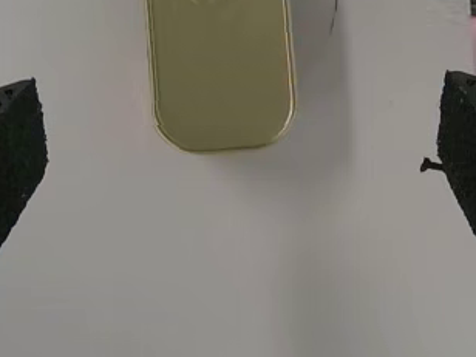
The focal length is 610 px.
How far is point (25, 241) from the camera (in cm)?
27.5
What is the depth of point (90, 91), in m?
0.282
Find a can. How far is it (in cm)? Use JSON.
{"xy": [221, 61], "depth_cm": 24.5}
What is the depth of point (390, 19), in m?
0.305
